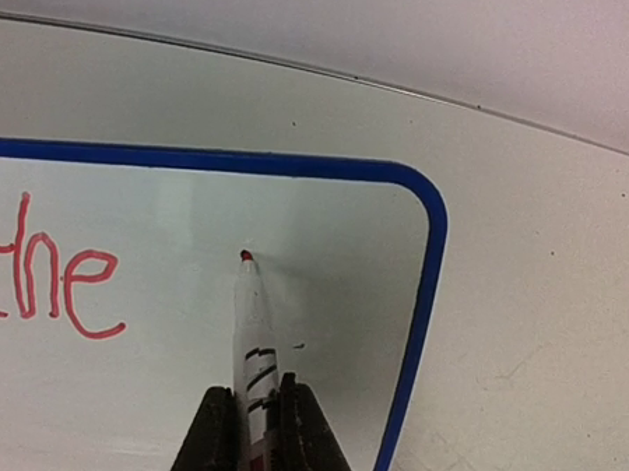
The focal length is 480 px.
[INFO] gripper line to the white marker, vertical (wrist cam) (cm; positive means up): 1.0
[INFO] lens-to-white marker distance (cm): 9.0
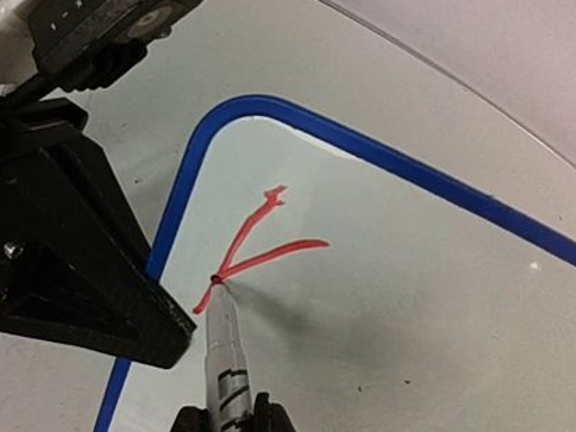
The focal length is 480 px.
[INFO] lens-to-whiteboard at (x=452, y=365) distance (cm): 12.3
